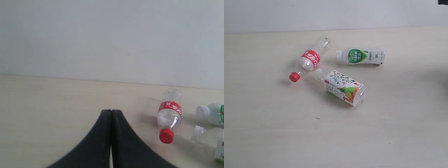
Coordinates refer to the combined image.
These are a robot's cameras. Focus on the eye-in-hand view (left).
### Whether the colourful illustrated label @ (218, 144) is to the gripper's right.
Yes.

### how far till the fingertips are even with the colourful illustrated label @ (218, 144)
It's 24.6 cm.

